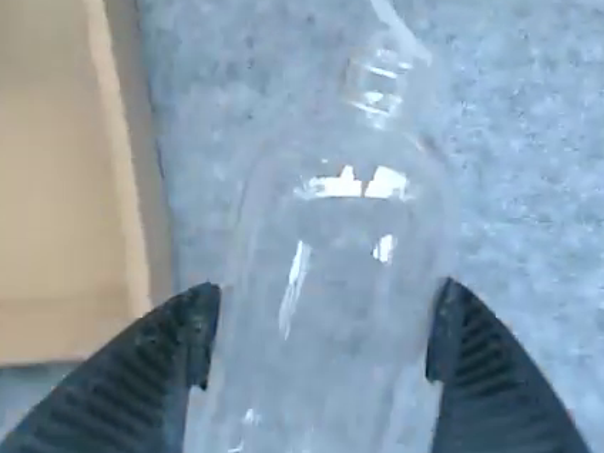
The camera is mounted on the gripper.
| the grey carpet at [564, 53] vs the cardboard box at [116, 53] depth delta | 3.5 centimeters |
| camera-to-surface at [544, 24] distance | 18.9 centimeters |
| the surface at [282, 117] observed depth | 19.5 centimeters |
| distance from camera to the surface at [487, 181] | 19.9 centimeters |
| the surface at [100, 107] distance to camera | 19.3 centimeters |
| measured depth of the surface at [164, 94] | 19.3 centimeters |
| estimated depth of the surface at [556, 117] | 19.5 centimeters |
